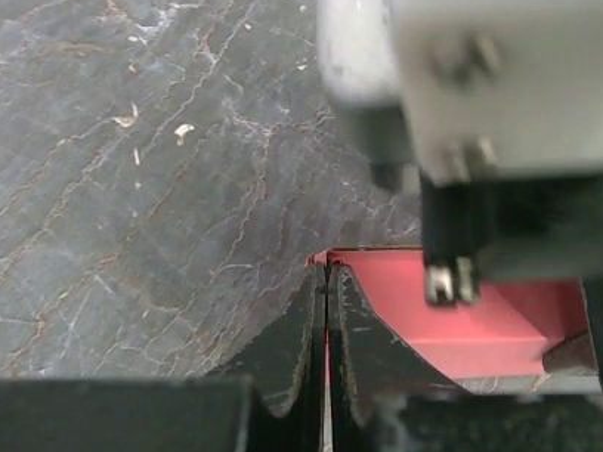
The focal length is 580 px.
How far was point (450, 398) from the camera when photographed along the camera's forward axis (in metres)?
0.034

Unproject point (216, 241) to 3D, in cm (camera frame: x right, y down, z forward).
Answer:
(-3.5, 0.6, 24.2)

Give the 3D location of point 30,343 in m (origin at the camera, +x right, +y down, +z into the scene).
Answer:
(-0.100, 0.043, 0.221)

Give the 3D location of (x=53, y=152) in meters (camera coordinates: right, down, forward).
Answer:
(-0.102, -0.030, 0.244)

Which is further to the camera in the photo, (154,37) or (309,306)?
(154,37)

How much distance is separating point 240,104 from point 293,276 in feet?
0.272

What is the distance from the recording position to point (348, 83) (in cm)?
5.8

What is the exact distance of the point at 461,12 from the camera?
45 mm

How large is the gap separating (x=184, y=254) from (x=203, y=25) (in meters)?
0.112

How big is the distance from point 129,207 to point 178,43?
8.3 cm

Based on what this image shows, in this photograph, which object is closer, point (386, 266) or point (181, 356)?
point (386, 266)

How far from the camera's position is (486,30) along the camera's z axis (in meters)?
0.044

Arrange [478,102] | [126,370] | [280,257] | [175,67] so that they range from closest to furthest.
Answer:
[478,102], [126,370], [280,257], [175,67]

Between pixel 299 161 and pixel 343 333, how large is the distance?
165 millimetres

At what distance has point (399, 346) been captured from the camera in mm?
94

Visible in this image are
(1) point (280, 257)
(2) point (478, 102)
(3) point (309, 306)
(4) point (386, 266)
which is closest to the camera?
(2) point (478, 102)

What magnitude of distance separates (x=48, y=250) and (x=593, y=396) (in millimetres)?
230

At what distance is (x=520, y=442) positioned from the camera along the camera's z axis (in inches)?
1.23

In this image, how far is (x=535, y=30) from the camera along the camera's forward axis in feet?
0.141

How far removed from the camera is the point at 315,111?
26.8cm

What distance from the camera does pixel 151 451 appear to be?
32mm

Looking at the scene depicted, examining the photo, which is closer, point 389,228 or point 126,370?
point 126,370
